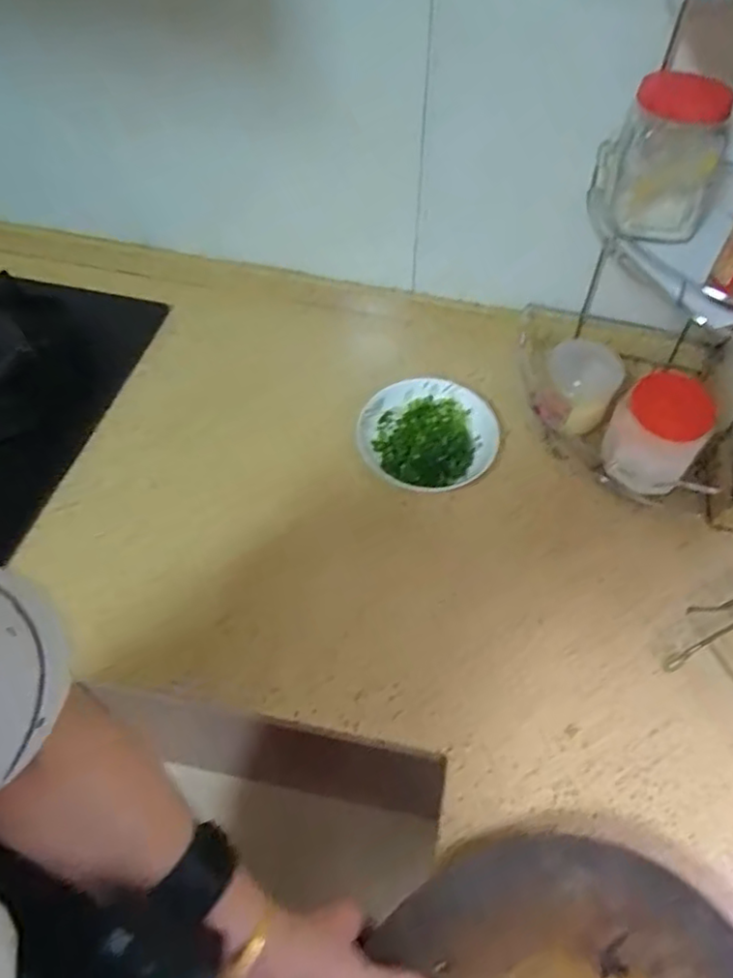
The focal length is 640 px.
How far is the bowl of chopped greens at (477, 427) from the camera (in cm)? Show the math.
Edge pixels: (355, 435), (501, 435)
True size ≈ 18.4 cm
Size in the image = 501 - 355 = 146 px
Depth = focal length · true size / size in the image = 640 · 18.4 / 146 = 80.7 cm
